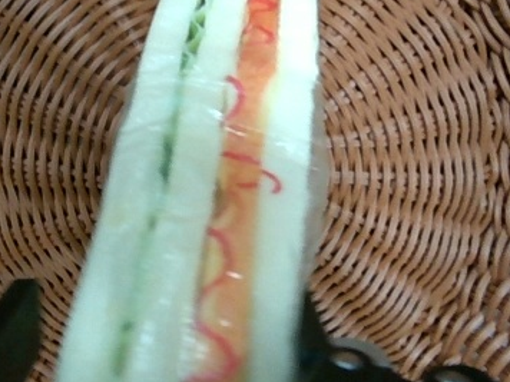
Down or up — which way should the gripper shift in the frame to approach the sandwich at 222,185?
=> Up
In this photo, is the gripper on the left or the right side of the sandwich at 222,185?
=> Left
